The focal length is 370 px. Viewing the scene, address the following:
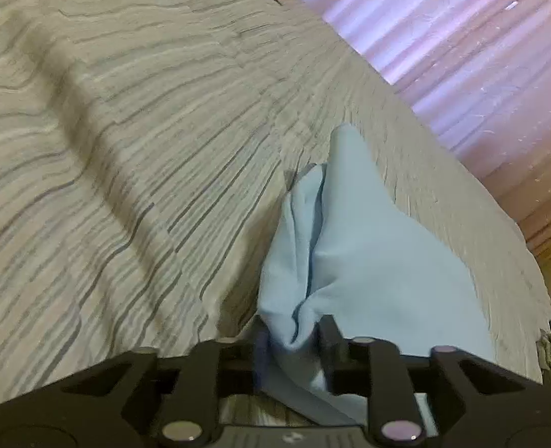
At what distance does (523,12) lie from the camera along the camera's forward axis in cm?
124.0

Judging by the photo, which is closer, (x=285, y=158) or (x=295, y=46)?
(x=285, y=158)

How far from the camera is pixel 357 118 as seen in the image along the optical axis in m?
0.61

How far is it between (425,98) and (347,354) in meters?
1.65

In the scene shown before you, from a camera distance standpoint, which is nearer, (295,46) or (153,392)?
(153,392)

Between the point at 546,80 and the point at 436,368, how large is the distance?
191.5cm

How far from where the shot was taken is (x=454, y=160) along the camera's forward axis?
3.808 feet

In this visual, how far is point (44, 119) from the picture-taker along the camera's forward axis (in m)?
0.15

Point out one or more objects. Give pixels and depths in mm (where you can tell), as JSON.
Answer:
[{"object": "striped bedspread", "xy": [74, 139], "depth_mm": 159}, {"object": "light blue garment", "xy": [365, 259]}]

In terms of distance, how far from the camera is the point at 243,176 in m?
0.26

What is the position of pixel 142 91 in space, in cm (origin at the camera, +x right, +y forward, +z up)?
(-8.4, 21.5, 8.4)

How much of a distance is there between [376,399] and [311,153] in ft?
1.12

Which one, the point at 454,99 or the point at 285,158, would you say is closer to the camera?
the point at 285,158

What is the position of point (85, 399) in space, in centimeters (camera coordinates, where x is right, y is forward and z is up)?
(-4.1, 6.5, -3.6)

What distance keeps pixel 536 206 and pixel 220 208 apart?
1.88 metres

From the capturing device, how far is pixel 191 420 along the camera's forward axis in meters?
0.06

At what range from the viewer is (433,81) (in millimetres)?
1500

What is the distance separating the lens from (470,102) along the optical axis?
1451 millimetres
